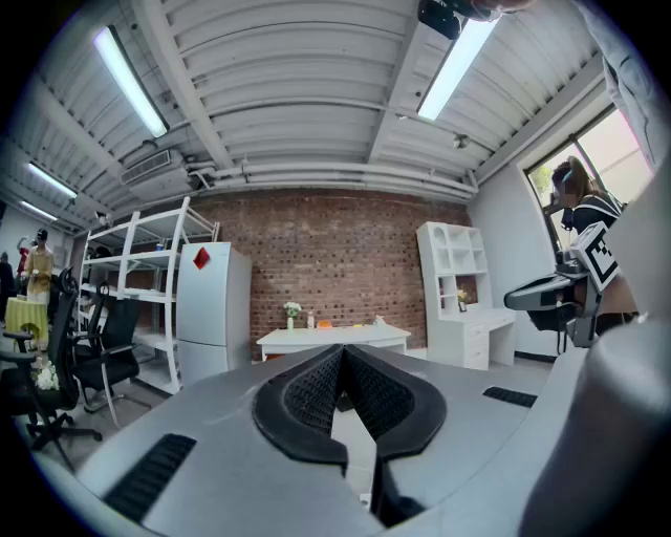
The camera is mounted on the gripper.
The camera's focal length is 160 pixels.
Is the distance from the camera to the spot at pixel (412, 168) smaller than the distance from the camera to the desk seen at (333, 339)? True or false? (Use "can't see it" if it's out of view.) -> false
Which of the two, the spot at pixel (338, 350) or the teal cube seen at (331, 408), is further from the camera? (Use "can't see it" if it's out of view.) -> can't see it
the spot at pixel (391, 124) further than 50 centimetres from cam
True or false? -> true
